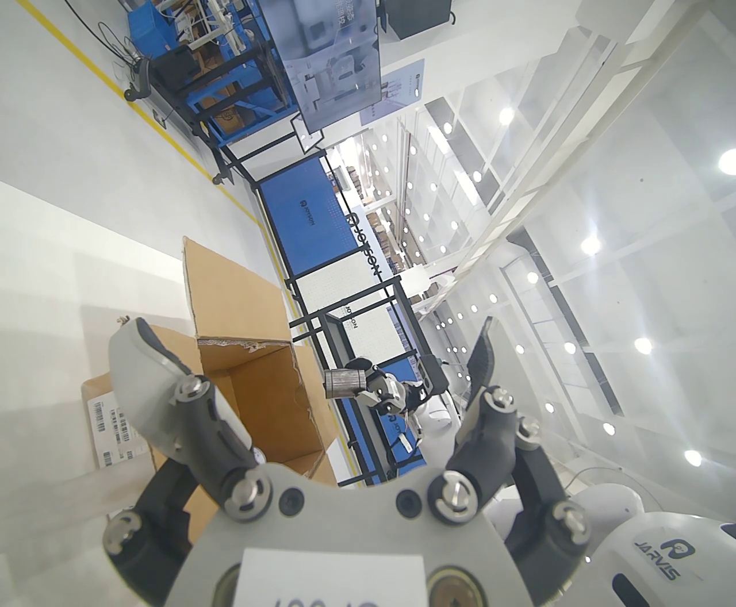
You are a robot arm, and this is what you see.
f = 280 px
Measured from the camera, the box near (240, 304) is 41cm away.
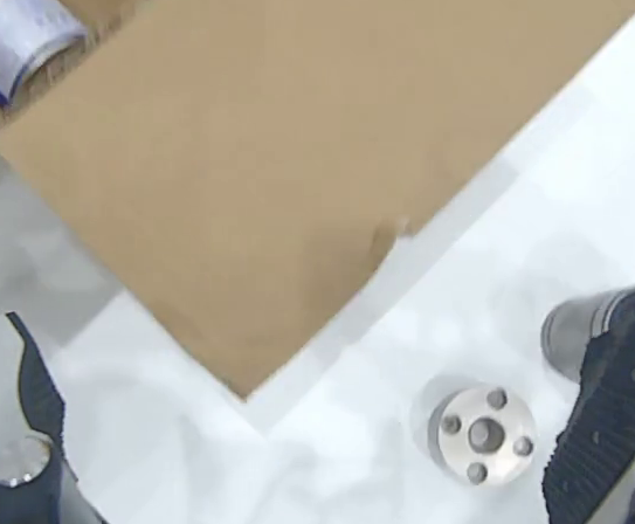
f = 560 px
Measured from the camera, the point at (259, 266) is 18cm away.
